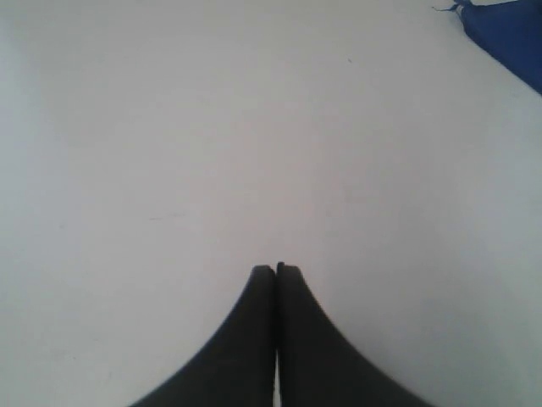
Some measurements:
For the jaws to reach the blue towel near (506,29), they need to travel 22.8 cm to the right, 7.0 cm up and 33.3 cm forward.
